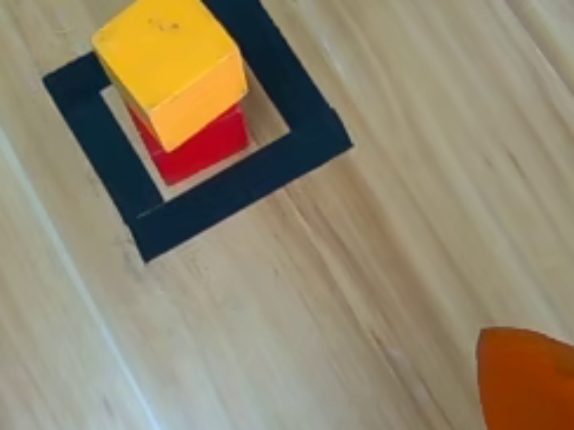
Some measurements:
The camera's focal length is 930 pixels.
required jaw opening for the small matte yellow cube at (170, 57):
4.3 centimetres.
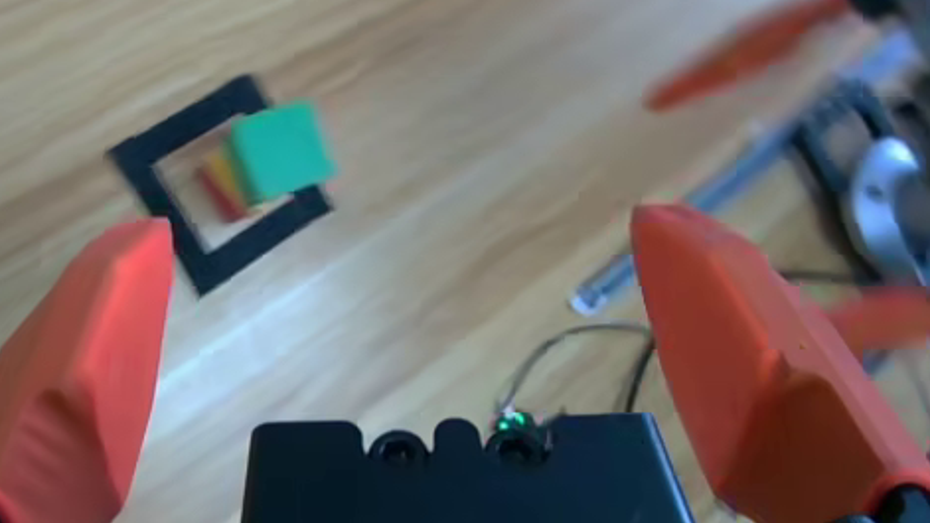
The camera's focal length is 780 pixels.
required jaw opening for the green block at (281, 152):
4.7 centimetres.
